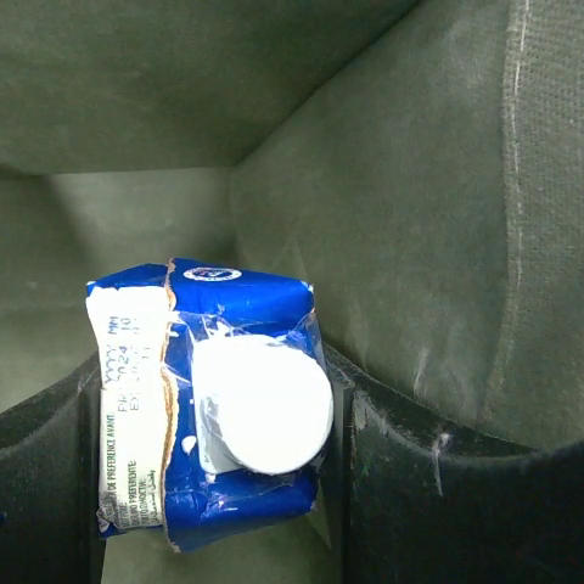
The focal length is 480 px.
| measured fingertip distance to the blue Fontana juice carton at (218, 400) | 49 millimetres |
